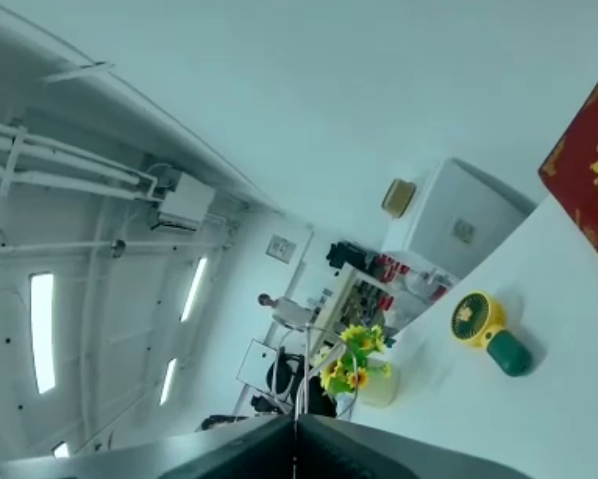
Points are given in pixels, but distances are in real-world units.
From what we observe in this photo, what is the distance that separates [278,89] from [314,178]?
62.1 centimetres

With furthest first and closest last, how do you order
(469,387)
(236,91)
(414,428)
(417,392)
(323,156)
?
(323,156)
(236,91)
(417,392)
(414,428)
(469,387)

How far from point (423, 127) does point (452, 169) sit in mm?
165

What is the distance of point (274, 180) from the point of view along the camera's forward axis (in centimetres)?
152.3

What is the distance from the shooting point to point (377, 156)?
784 mm

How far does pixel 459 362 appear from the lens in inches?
9.89

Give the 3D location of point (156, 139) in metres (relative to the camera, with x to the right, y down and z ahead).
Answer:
(-0.882, -0.668, 1.380)

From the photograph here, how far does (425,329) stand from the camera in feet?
1.185

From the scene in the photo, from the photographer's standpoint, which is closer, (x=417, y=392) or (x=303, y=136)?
(x=417, y=392)

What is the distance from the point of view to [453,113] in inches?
17.41

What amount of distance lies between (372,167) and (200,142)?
0.905 m

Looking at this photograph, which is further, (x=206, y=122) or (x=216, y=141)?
(x=216, y=141)

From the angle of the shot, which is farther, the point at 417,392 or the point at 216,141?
the point at 216,141

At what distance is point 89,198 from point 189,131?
147.1 cm

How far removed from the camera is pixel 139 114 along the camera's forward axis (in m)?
1.025

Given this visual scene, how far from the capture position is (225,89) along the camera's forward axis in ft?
2.251

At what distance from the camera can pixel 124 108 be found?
97.3 cm

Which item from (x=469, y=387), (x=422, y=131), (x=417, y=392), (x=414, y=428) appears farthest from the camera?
(x=422, y=131)

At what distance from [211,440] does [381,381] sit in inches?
15.59

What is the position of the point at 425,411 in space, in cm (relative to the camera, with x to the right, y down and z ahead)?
(18.8, 24.0, 25.8)

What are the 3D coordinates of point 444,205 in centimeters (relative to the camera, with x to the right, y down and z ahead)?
(39.0, -10.8, 59.7)

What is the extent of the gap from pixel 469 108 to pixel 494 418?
0.533 metres

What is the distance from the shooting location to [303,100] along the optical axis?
635 mm
